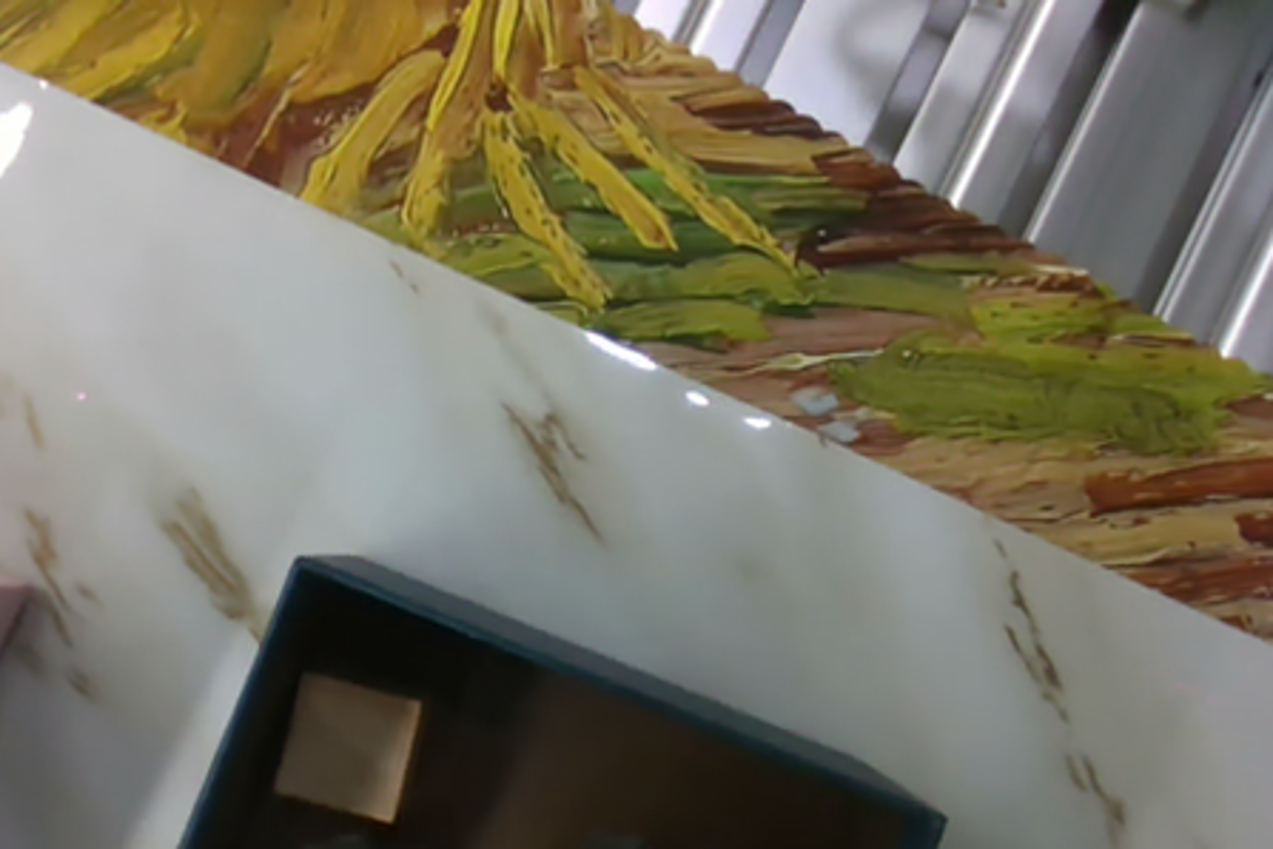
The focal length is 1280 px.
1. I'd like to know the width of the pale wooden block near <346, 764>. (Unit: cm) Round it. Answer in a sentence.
The pale wooden block near <346, 764> measures 3 centimetres across.
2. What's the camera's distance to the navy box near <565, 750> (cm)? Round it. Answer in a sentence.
From where the picture was taken, the navy box near <565, 750> is about 34 centimetres away.
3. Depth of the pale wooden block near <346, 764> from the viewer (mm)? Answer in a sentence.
In this image, the depth of the pale wooden block near <346, 764> is roughly 313 millimetres.
